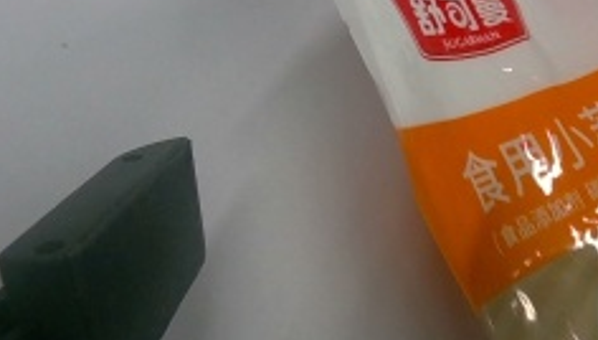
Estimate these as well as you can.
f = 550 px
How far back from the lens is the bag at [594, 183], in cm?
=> 12 centimeters.
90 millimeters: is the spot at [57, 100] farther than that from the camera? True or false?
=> True.
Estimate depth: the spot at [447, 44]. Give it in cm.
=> 12 centimeters.
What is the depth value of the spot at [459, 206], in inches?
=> 4 inches.
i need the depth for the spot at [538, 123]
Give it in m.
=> 0.12 meters.
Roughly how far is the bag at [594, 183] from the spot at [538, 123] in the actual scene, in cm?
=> 2 centimeters.
